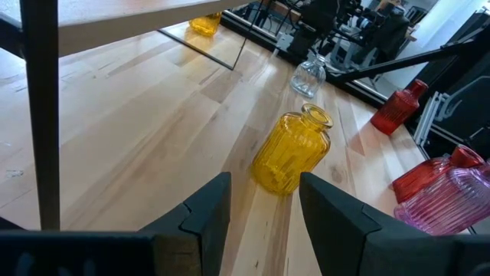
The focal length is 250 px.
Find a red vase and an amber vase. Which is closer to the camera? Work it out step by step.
Red vase: pixel (400, 106), depth ≈ 53.9 cm
Amber vase: pixel (295, 148), depth ≈ 24.9 cm
Compare the depths: 24.9 < 53.9
Closer to the camera: amber vase
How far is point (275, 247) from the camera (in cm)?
22.8
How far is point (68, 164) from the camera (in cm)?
20.4
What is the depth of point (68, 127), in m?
0.229
